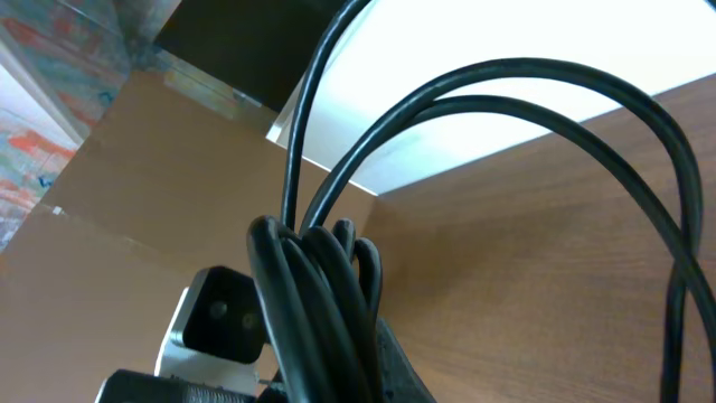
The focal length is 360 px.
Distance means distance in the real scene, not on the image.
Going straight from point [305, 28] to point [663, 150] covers 30.5 inches.
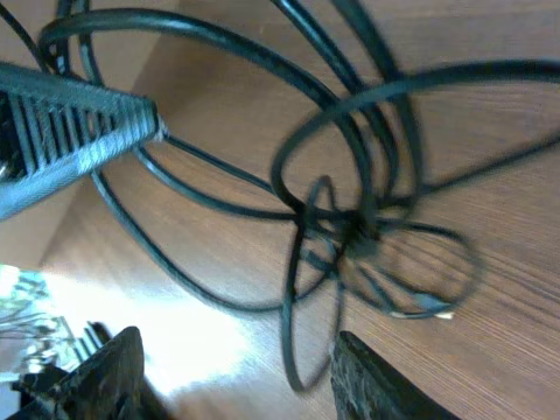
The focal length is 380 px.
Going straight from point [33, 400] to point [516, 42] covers 23.8 inches.
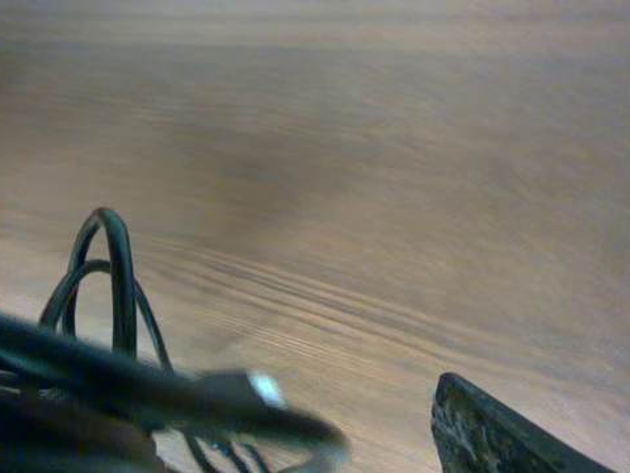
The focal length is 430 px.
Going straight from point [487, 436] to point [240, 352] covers 11.7 inches.
